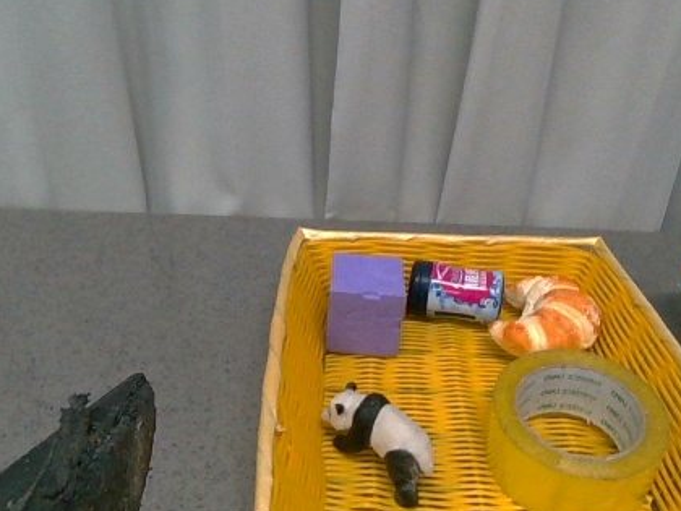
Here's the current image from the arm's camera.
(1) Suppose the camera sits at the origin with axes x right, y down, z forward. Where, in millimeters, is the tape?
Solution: 129, 124, 380
